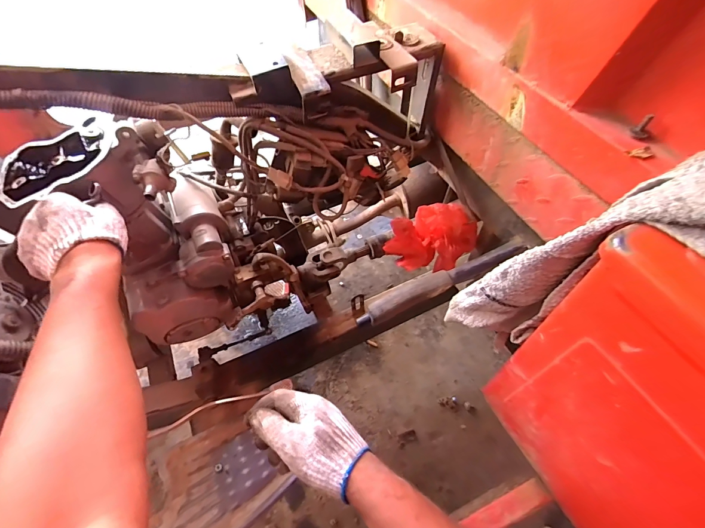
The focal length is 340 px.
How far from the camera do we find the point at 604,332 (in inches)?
9.33

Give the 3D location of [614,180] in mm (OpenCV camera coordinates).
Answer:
(284, -91, 369)

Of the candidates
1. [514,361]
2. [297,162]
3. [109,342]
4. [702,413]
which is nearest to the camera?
[702,413]

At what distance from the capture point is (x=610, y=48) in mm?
319

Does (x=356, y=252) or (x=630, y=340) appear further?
(x=356, y=252)

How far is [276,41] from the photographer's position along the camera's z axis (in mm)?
1055

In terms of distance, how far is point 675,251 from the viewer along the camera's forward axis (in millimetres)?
199

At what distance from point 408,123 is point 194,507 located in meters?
0.722

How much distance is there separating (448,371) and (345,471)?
28.20 inches

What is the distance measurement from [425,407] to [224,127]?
80.5cm

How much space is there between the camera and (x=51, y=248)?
14.03 inches

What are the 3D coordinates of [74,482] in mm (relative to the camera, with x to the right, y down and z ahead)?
(-178, 140, 219)

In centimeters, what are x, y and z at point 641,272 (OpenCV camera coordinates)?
(16.6, 0.5, 19.5)

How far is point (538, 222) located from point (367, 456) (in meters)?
0.386

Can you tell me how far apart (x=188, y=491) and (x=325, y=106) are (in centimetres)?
62.6

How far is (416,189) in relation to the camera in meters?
0.901

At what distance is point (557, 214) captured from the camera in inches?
17.92

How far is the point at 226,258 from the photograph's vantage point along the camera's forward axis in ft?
1.732

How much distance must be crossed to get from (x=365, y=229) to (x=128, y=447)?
3.512 feet

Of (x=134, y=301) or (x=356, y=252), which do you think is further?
(x=356, y=252)

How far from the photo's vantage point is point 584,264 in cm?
25.9

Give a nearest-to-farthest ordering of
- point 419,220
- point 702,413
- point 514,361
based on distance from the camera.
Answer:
1. point 702,413
2. point 514,361
3. point 419,220

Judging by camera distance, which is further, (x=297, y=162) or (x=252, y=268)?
(x=252, y=268)
